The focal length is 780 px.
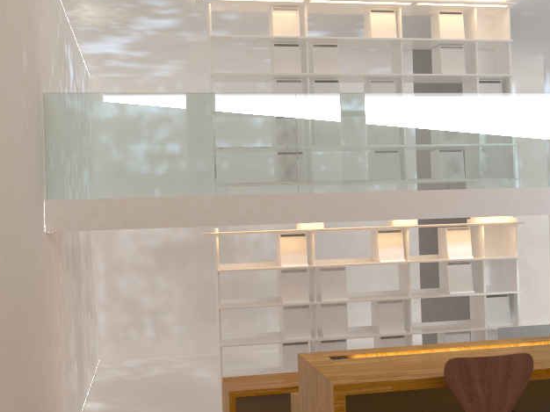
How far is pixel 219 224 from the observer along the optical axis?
5687 millimetres

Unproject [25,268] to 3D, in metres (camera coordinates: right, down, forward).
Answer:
(-1.44, 0.36, 4.56)

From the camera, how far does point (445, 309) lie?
873 centimetres

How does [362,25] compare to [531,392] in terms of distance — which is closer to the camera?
[531,392]

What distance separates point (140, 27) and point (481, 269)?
4.24 m

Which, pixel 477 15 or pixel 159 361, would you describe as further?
pixel 159 361

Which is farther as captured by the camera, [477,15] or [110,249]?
[110,249]

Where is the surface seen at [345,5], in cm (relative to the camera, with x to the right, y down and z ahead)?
(65, -184, 717)

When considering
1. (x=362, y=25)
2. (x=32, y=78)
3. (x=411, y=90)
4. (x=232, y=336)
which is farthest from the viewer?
(x=411, y=90)

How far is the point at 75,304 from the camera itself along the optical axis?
765cm

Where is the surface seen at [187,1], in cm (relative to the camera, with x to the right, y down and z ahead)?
(-80, -188, 722)

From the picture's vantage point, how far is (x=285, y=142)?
232 inches

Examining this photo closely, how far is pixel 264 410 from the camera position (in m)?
5.78

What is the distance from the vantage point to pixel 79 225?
5531mm

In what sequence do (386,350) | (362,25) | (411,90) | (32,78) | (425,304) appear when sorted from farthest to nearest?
(411,90) → (425,304) → (362,25) → (32,78) → (386,350)

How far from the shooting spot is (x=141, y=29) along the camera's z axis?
27.0 ft

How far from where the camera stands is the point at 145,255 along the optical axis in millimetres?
10872

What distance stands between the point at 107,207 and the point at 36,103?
2.81 ft

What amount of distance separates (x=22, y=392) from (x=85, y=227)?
1.49 m

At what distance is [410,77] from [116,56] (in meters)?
3.96

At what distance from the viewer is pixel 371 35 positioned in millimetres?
7227

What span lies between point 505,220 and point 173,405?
379 centimetres

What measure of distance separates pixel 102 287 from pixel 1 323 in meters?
7.09
